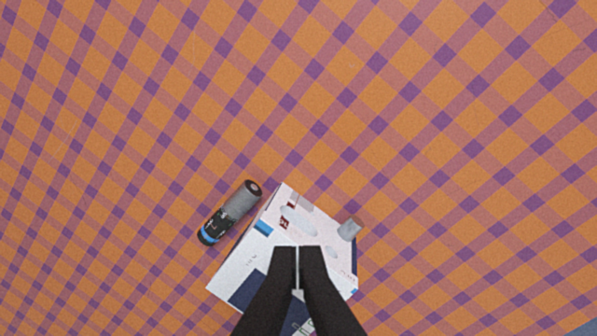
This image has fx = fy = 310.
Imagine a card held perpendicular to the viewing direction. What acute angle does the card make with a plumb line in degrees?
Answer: 69°
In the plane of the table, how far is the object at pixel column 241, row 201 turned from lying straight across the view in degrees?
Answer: 48°
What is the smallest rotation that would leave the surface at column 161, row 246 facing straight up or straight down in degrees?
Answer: 0°
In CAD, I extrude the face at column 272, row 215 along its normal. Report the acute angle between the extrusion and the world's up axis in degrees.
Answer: 90°
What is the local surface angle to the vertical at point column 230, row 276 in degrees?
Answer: 90°
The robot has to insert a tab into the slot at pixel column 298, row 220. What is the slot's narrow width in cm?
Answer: 1.7 cm
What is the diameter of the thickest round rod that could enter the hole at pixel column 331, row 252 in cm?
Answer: 1.1 cm
